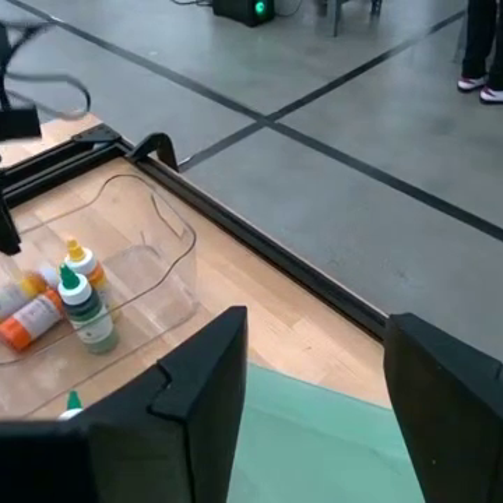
Still short of the green-capped bottle at (90, 313) after the jaws advance 23 cm straight ahead? Yes.
left shift needed to align gripper with the green-capped bottle at (90, 313)? Yes.
